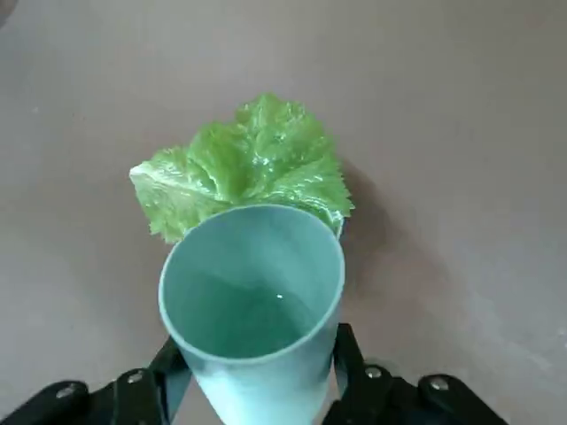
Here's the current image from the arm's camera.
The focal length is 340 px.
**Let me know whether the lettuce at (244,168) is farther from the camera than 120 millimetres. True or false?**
True

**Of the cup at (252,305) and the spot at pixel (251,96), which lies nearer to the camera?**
cup at (252,305)

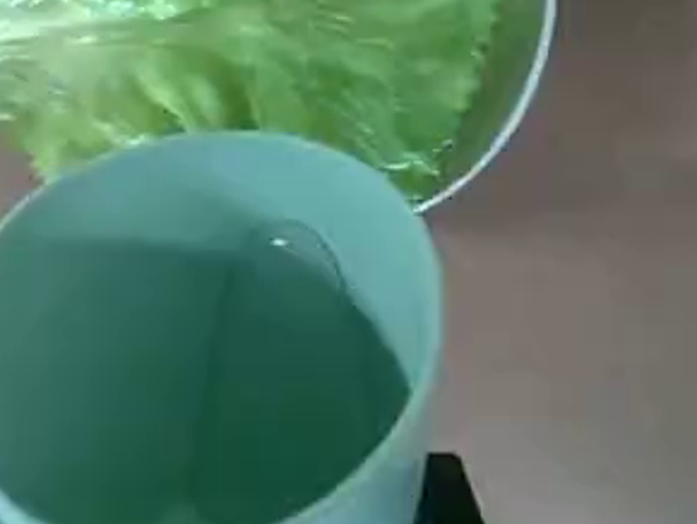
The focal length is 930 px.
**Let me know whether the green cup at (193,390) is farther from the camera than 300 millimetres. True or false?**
False

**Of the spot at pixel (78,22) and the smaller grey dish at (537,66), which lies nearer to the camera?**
smaller grey dish at (537,66)

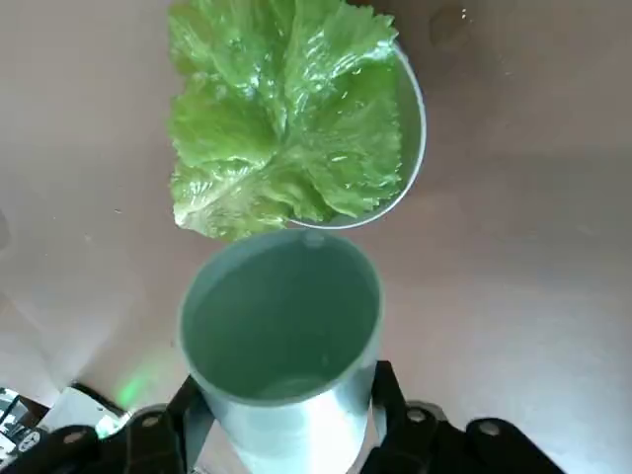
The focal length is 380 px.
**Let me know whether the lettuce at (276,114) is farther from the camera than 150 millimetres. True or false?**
True

